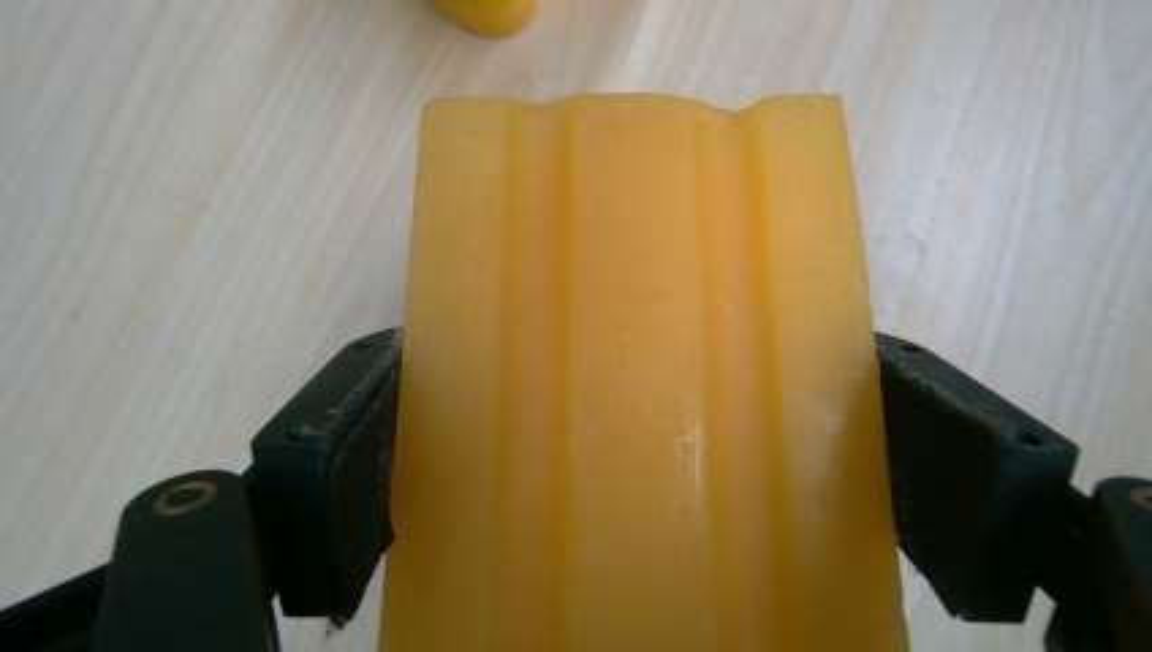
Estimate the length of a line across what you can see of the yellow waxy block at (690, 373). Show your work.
Actual span ≈ 6.5 cm
Edge pixels: (403, 373), (876, 373)
Span in pixels = 876 - 403 = 473 px
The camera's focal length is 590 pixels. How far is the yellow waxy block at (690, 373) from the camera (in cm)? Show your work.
Distance = focal length · actual span / span in pixels = 590 · 6.5 / 473 = 8.1 cm
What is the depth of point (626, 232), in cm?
8.4
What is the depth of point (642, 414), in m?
0.079
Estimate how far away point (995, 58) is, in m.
0.175
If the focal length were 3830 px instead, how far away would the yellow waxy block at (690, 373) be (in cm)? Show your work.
Distance = focal length · actual span / span in pixels = 3830 · 6.5 / 473 = 52.6 cm
